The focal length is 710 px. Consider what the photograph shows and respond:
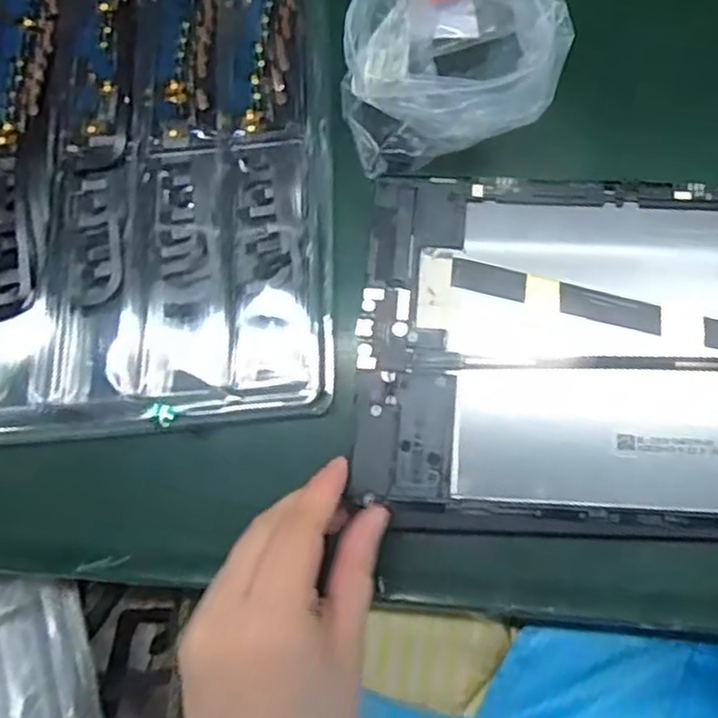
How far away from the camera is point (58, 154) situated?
37.4cm

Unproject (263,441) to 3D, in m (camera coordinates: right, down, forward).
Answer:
(-0.045, 0.039, 0.388)

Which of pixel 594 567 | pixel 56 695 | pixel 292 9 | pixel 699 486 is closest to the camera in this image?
pixel 699 486

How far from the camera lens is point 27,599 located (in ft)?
2.070

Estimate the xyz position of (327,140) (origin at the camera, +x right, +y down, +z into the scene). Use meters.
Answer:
(-0.014, -0.113, 0.355)

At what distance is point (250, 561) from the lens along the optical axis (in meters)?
0.283

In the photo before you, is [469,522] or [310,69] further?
[310,69]

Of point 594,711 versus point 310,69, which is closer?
point 310,69

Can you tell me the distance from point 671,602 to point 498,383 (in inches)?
5.06

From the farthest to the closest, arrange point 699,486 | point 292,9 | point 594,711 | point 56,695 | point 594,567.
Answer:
1. point 56,695
2. point 594,711
3. point 292,9
4. point 594,567
5. point 699,486

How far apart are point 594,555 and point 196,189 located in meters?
0.263

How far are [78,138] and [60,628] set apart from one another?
410 mm

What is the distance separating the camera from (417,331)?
1.041 feet

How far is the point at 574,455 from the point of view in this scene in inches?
11.84

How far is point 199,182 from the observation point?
0.364 m

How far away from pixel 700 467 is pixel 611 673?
194 mm

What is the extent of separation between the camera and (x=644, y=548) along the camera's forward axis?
0.326 meters

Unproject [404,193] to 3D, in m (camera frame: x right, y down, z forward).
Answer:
(0.023, -0.079, 0.326)

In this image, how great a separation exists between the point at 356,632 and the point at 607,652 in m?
0.217

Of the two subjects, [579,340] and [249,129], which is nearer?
[579,340]

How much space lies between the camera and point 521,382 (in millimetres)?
308

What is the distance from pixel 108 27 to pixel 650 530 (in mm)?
373

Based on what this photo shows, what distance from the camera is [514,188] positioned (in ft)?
1.040
